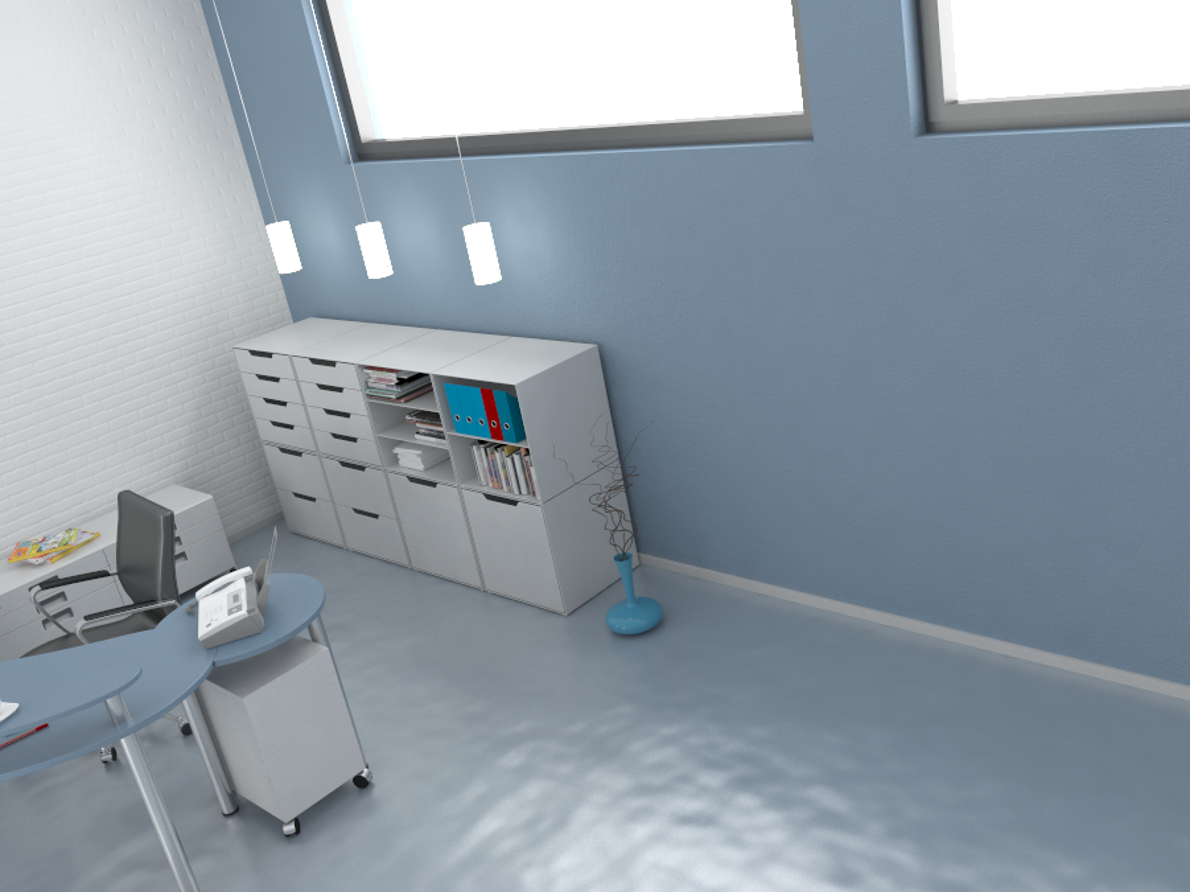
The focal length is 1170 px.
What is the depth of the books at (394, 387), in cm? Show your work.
Opposite edges: (365, 385), (430, 385)
True size ~ 31.7 cm
Size in the image = 430 - 365 = 65 px
Distance = focal length * true size / size in the image = 1170 * 31.7 / 65 = 570.6 cm
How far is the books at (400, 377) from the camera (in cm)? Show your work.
Opposite edges: (366, 375), (428, 377)
True size ~ 30.3 cm
Size in the image = sqrt((428 - 366)**2 + (377 - 375)**2) = 62 px
Distance = focal length * true size / size in the image = 1170 * 30.3 / 62 = 571.8 cm
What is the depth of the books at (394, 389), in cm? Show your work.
Opposite edges: (364, 387), (431, 387)
True size ~ 32.9 cm
Size in the image = 431 - 364 = 67 px
Distance = focal length * true size / size in the image = 1170 * 32.9 / 67 = 574.5 cm
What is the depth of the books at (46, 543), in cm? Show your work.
Opposite edges: (7, 559), (85, 539)
True size ~ 40.0 cm
Size in the image = sqrt((85 - 7)**2 + (559 - 539)**2) = 81 px
Distance = focal length * true size / size in the image = 1170 * 40.0 / 81 = 577.8 cm
